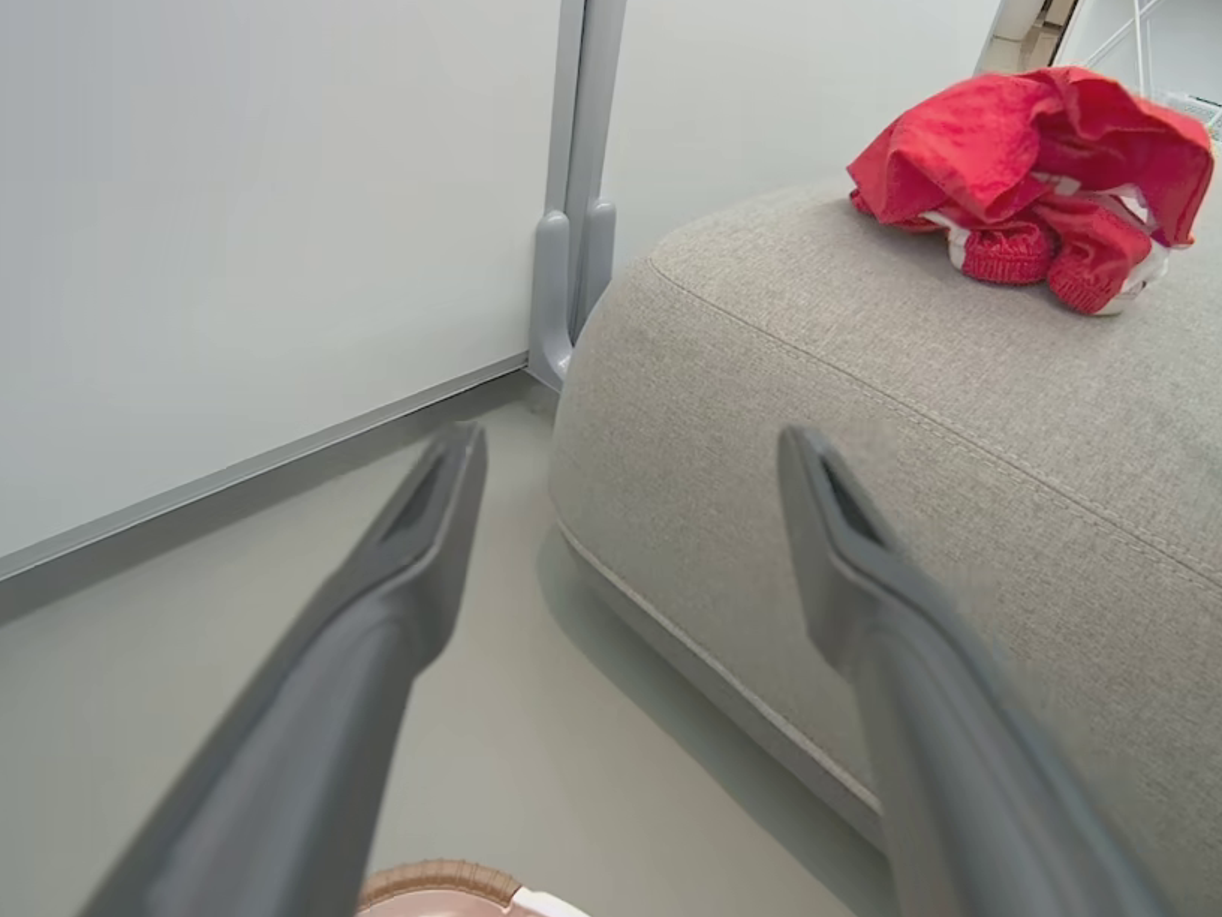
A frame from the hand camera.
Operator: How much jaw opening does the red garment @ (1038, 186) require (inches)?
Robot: The red garment @ (1038, 186) is approximately 4.4in in width.
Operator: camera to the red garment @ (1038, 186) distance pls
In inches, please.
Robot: The red garment @ (1038, 186) has a depth from the camera of 15.4in.
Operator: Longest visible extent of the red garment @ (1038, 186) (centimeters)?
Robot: End to end, the red garment @ (1038, 186) spans about 16.4cm.
